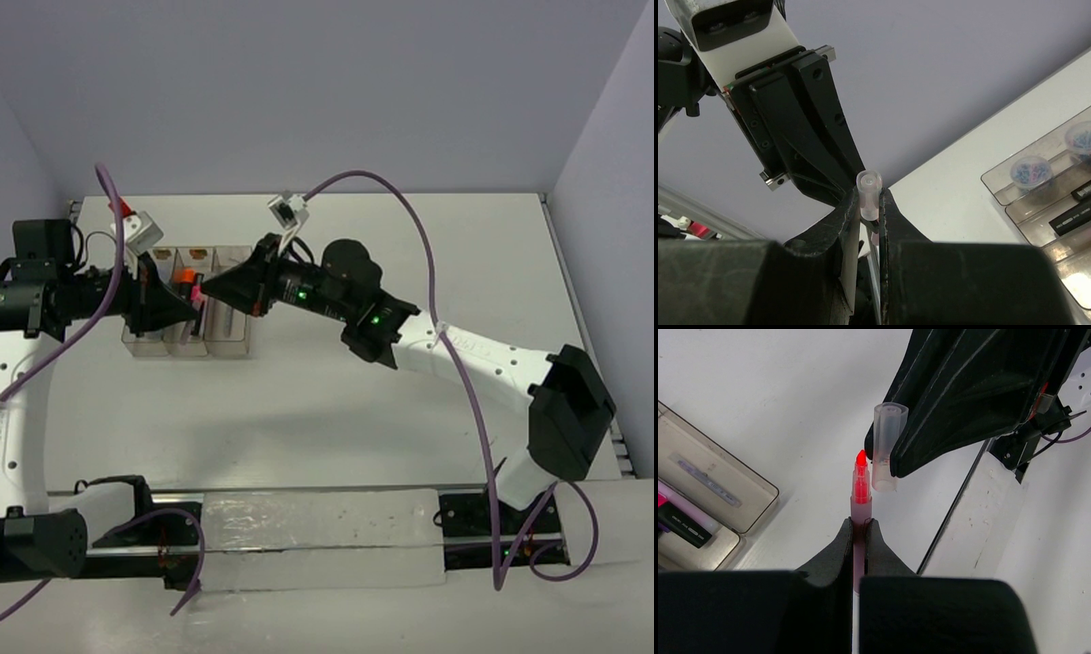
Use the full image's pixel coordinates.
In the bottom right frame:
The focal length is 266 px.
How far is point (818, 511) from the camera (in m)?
0.441
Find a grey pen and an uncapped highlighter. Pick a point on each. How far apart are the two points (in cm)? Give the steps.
Grey pen: pixel (706, 479), depth ~ 39.5 cm
Uncapped highlighter: pixel (861, 491), depth ~ 12.5 cm
Gap in the image plane ~ 24.5 cm
Depth gap = 39.5 - 12.5 = 27.0 cm
Total distance = sqrt(gap in the image plane**2 + depth gap**2) = sqrt(24.5**2 + 27.0**2) = 36.5 cm
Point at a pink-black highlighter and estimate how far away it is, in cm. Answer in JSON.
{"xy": [679, 521], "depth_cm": 34.9}
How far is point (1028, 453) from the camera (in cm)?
60.6
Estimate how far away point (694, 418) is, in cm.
41.3
